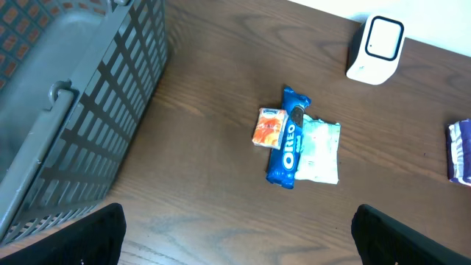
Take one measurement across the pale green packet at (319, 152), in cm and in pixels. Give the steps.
Real size ≈ 11.5 cm
Opposite edges: (316, 181), (323, 121)
Apparent size = √((323 − 316)² + (181 − 121)²) = 60 px
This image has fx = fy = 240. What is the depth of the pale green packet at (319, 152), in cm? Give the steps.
Distance from the camera = focal length × real size / apparent size = 240 × 11.5 / 60 = 46.0 cm
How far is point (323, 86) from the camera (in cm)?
52.5
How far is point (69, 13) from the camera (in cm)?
46.4
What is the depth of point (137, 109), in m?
0.387
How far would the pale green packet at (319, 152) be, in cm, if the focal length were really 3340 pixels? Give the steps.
Distance from the camera = focal length × real size / apparent size = 3340 × 11.5 / 60 = 640.2 cm
